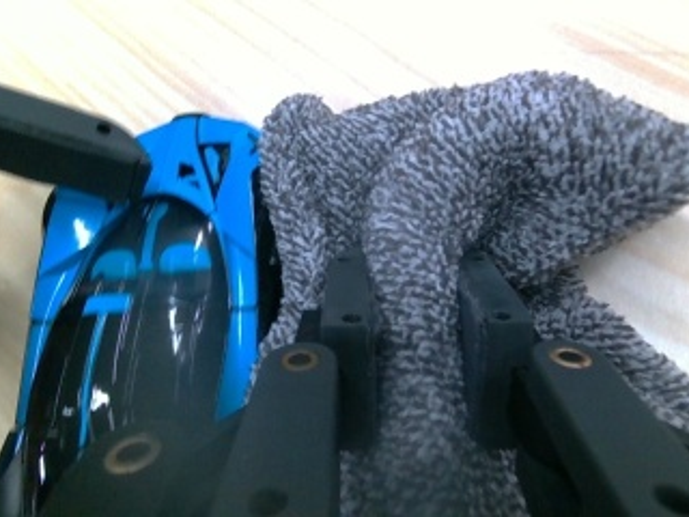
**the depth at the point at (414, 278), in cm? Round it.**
About 8 centimeters

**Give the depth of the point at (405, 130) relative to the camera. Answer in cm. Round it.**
About 9 centimeters

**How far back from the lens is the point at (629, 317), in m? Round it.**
About 0.11 meters

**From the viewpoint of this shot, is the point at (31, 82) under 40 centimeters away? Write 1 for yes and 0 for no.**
1

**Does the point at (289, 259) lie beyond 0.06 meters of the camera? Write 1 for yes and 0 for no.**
1

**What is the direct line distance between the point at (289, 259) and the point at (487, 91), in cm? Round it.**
About 5 centimeters

